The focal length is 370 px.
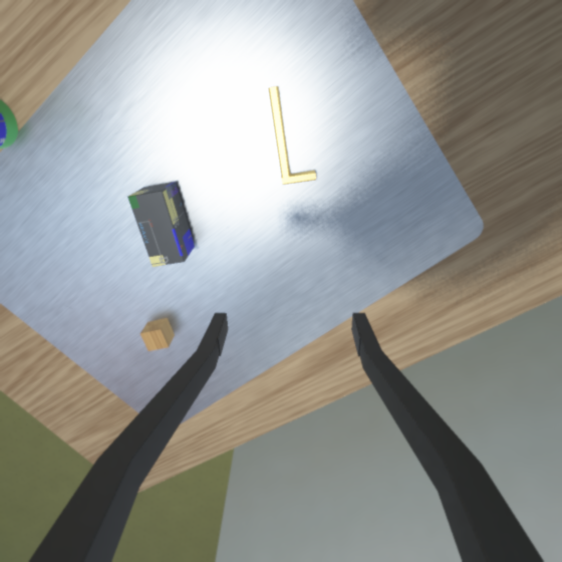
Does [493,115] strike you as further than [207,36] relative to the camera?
Yes

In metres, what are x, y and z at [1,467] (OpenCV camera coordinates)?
(-1.260, 0.839, 1.677)

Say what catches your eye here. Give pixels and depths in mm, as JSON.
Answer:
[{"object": "box", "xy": [162, 223], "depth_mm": 329}, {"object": "cube", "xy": [158, 334], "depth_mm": 401}, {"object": "hex key", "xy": [282, 143], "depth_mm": 328}]

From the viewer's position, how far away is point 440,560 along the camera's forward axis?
0.460 metres

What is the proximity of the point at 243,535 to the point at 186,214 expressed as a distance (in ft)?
1.935

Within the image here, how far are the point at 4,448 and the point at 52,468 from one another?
0.218m

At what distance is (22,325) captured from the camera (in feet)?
1.413

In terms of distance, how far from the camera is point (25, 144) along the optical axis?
34.2cm

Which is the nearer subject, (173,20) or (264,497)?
(173,20)

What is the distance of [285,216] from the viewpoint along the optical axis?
365 millimetres

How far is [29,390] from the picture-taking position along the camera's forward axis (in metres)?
0.474

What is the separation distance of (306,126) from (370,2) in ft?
0.333

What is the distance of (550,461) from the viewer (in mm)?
475

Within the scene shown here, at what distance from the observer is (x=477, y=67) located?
30.7cm

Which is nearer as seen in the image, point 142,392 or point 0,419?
point 142,392

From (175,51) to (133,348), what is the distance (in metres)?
0.313

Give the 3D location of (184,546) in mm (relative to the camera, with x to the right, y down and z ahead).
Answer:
(-496, 1360, 1907)

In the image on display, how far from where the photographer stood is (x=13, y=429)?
5.150 ft
